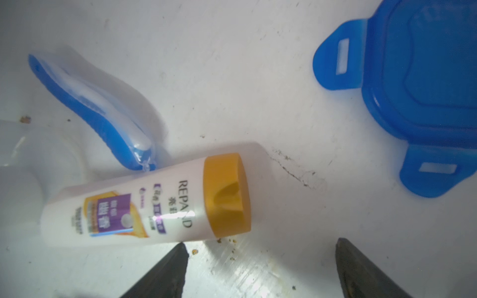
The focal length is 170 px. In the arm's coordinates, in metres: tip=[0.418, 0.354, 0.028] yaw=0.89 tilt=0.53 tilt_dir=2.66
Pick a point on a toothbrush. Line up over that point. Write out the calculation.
Toothbrush: at (98, 113)
Where the gripper would land: (254, 245)
Offset right in the picture: about -0.100 m
Offset up in the picture: about 0.076 m
Picture right, in the arm's axes = (cos(yaw), sin(yaw)) = (cos(0.89), sin(0.89)) = (0.629, 0.777)
Picture up, in the arm's axes = (-sin(yaw), cos(yaw)) = (-0.777, 0.629)
Move = offset right * picture right + offset up * picture up = -0.100 * (0.629, 0.777) + 0.076 * (-0.777, 0.629) = (-0.122, -0.030) m
Goal = tip + move = (0.418, 0.354) + (-0.122, -0.030) = (0.296, 0.324) m
Distance to move = sqrt((-0.122)^2 + (-0.030)^2) = 0.126 m
Already lined up (within 0.02 m)? 0.126 >= 0.02, so no
